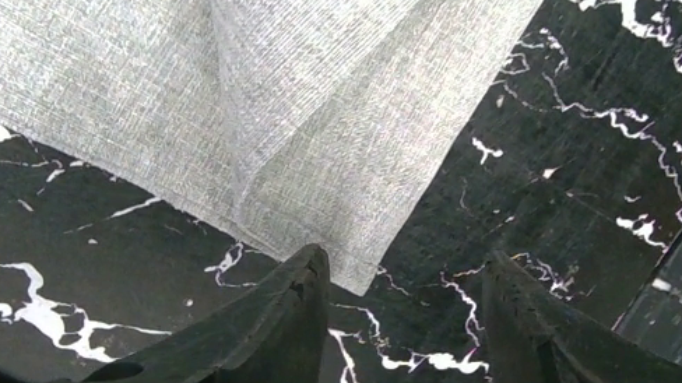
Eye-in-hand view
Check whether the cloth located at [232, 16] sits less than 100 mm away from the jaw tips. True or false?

True.

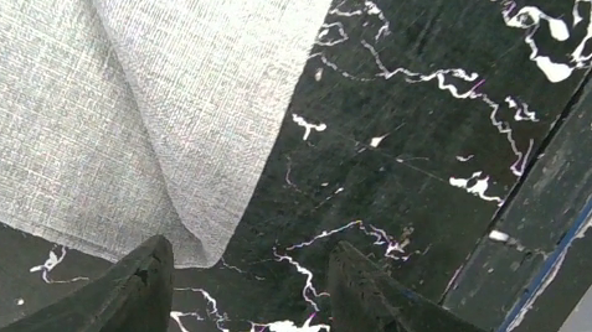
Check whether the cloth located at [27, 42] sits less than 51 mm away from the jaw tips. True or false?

False.

